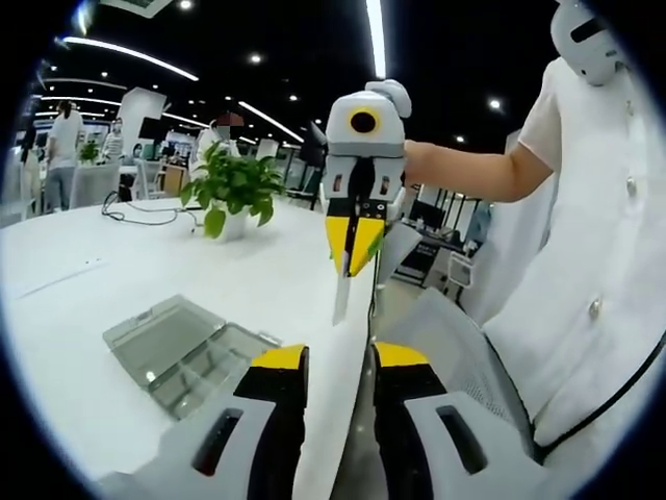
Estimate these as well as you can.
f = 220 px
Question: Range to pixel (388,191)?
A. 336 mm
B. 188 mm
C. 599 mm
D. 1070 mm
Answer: B

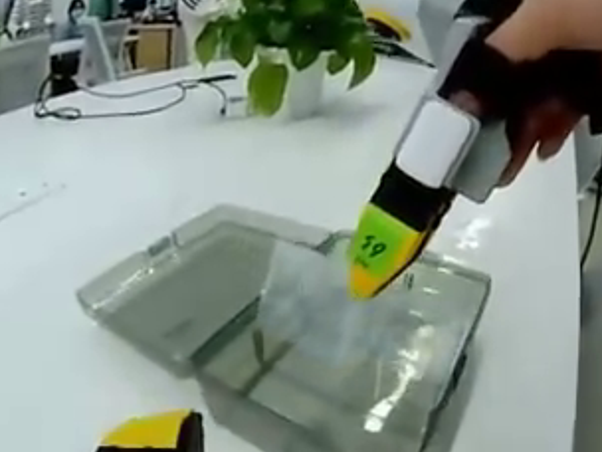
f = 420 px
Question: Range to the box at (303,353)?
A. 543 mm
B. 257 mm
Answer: B

